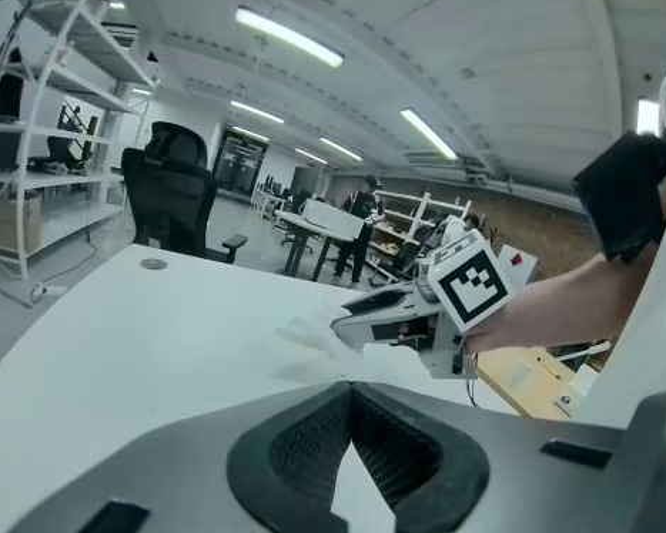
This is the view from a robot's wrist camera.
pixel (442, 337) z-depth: 0.19 m
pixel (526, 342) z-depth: 0.18 m
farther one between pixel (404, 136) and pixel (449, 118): pixel (404, 136)
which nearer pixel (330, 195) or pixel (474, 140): pixel (474, 140)
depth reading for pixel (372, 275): 4.01 m
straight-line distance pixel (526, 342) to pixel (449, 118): 3.24 m
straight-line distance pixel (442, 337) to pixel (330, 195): 6.48 m
